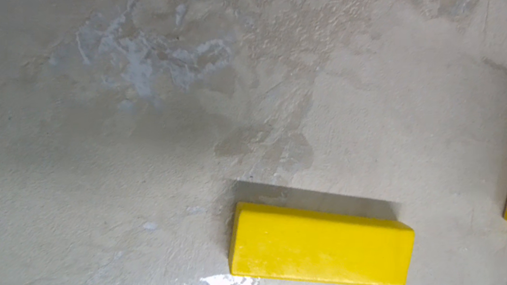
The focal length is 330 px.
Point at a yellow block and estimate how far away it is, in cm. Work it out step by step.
Position in the image: (286, 243)
Endpoints: (232, 237), (409, 260)
Size in the image = sqrt((409 - 232)**2 + (260 - 237)**2) = 178 px
Physical size ~ 9.1 cm
Depth = focal length * physical size / size in the image = 330 * 9.1 / 178 = 16.9 cm
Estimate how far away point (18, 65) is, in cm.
13.9
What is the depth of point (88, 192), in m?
0.149
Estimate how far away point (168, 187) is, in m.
0.156
